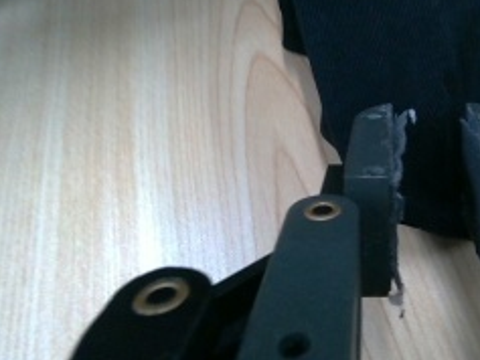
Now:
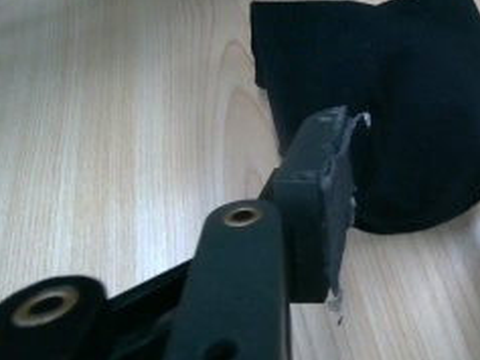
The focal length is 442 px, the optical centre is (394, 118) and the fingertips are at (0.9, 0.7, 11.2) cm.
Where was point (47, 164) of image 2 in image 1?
[26, 151]
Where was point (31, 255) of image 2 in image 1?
[7, 262]
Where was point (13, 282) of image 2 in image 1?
out of view
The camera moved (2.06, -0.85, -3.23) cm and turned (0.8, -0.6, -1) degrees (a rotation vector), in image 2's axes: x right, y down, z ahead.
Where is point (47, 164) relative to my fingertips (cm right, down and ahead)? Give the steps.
Same point in image 1: (26, 151)
Lens distortion: small
Without the rotation = (26, 151) rotated by (-0.8, 0.6, 1) degrees = (33, 151)
Disparity in x = 33 - 47 = -14 px
Pixels from centre = 33 - 394 = -361 px
Depth = (focal length * move right - pixels from centre * move ahead) / disparity = (442 * 2.06 - (-361) * (-3.23)) / (-14) = (910.52 - 1166.03) / (-14) = -255.51 / (-14) = 18.3 cm
Right of the camera ~ -14.5 cm
Down from the camera ~ 2.0 cm
From the fingertips = (right, down, depth) - fingertips = (-14.5, 2.0, 18.3) - (0.9, 0.7, 11.2) = (-15.4, 1.3, 7.1) cm
Between the fingers? no
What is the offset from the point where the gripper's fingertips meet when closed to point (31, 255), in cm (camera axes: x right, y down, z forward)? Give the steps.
Same point in image 1: (7, 262)
Lens distortion: small
Without the rotation = (7, 262) rotated by (-0.8, 0.6, 1) degrees = (11, 261)
Disparity in x = 11 - 31 = -20 px
Pixels from centre = 11 - 394 = -383 px
Depth = (focal length * move right - pixels from centre * move ahead) / disparity = (442 * 2.06 - (-383) * (-3.23)) / (-20) = (910.52 - 1237.09) / (-20) = -326.57 / (-20) = 16.3 cm
Right of the camera ~ -13.5 cm
Down from the camera ~ 5.2 cm
From the fingertips = (right, down, depth) - fingertips = (-13.5, 5.2, 16.3) - (0.9, 0.7, 11.2) = (-14.4, 4.5, 5.1) cm
Between the fingers? no
